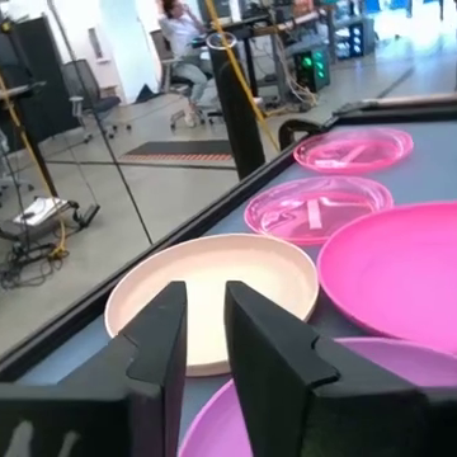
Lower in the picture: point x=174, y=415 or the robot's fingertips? Point x=174, y=415 is lower in the picture.
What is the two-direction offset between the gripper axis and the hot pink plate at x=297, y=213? The gripper should go 13.6 centimetres to the right and 8.8 centimetres down.
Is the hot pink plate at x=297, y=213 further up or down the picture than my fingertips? The hot pink plate at x=297, y=213 is further up in the picture.
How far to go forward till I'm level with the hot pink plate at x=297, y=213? Roughly 36.5 centimetres.
